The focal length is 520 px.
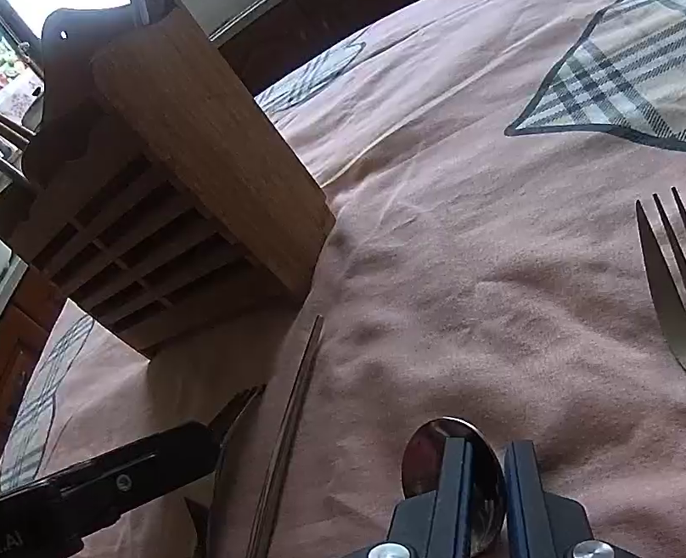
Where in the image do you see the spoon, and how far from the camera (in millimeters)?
[425,459], 125 millimeters

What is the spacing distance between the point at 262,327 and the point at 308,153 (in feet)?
0.462

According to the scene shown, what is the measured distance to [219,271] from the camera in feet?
0.744

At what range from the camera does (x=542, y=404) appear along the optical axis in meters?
0.122

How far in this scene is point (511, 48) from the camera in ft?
0.861

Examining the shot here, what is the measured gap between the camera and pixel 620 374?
11.2cm

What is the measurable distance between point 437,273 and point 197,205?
95mm

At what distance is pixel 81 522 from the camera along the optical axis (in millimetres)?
141

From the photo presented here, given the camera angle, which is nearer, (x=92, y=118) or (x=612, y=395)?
(x=612, y=395)

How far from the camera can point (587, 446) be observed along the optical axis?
0.107m

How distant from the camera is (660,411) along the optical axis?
99 mm

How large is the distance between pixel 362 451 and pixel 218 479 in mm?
72

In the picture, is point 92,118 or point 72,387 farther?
point 72,387

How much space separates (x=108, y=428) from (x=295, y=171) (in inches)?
7.39

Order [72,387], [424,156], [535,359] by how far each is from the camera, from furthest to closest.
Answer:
1. [72,387]
2. [424,156]
3. [535,359]

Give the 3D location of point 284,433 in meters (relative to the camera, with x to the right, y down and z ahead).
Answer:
(-0.022, 0.053, 0.178)

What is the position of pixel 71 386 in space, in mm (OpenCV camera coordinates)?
(-224, 78, 375)

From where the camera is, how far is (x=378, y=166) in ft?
0.857
